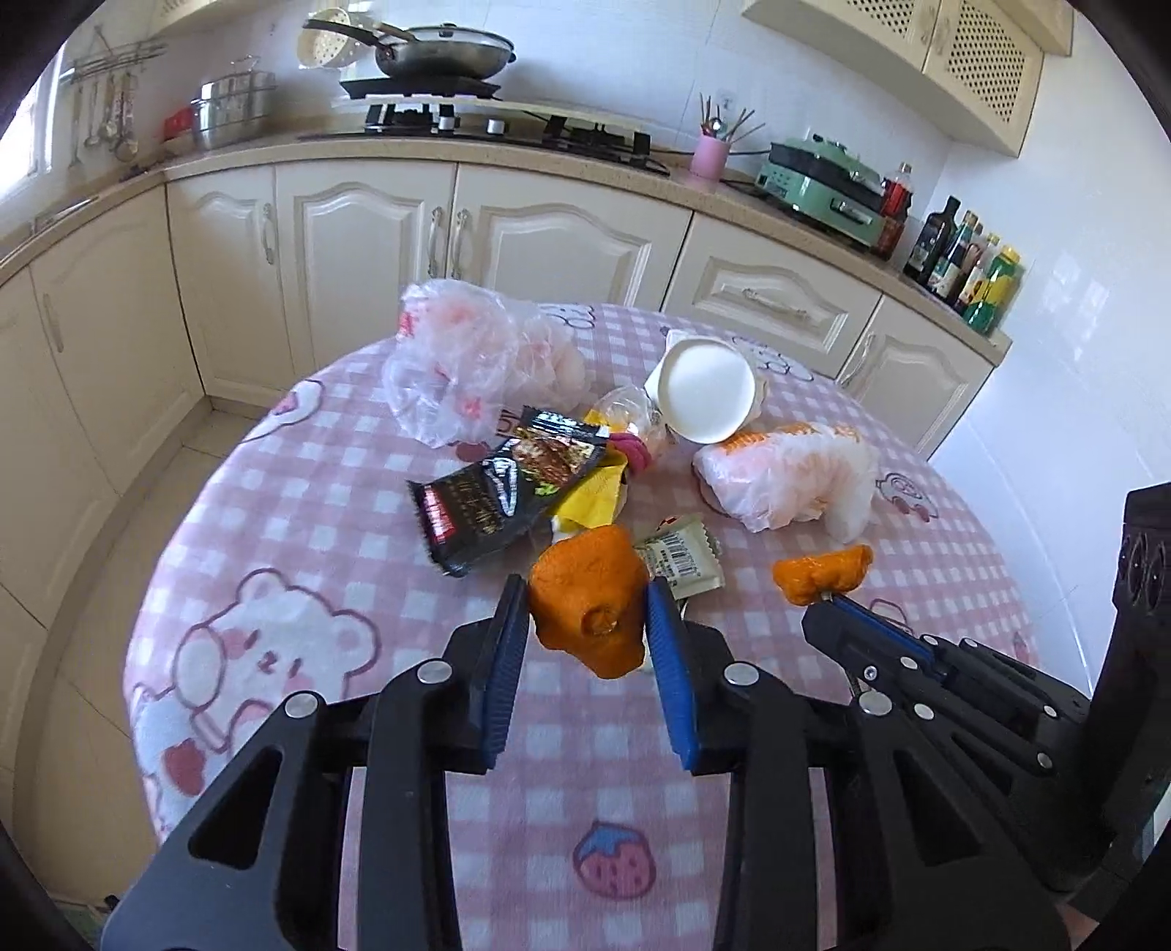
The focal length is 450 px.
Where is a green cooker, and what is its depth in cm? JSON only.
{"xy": [828, 183], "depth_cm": 67.0}
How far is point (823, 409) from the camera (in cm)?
34.4
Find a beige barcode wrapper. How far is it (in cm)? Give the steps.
Location: (681, 560)
Endpoints: (662, 524), (700, 593)
Span in the image = sqrt((700 - 662)^2 + (593 - 524)^2) = 79 px
True span: about 3.4 cm
Depth = focal length * true span / span in the image = 450 * 3.4 / 79 = 19.4 cm
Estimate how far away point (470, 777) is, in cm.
12.2
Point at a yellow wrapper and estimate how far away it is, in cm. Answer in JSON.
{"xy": [593, 498], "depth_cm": 18.0}
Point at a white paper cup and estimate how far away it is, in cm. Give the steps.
Location: (707, 396)
Endpoints: (656, 366), (750, 412)
Span in the image = sqrt((750 - 656)^2 + (412 - 366)^2) = 105 px
True span: about 5.3 cm
Depth = focal length * true span / span in the image = 450 * 5.3 / 105 = 22.7 cm
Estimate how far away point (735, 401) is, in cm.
21.5
